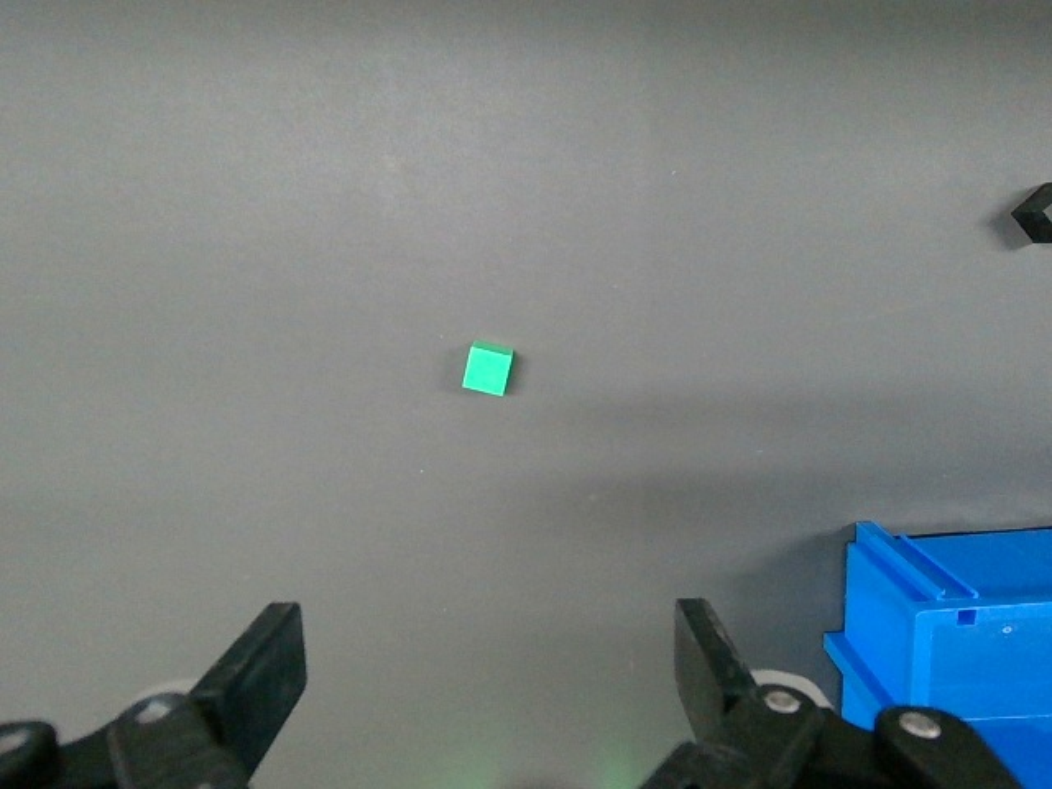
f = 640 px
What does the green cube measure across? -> 3.5 cm
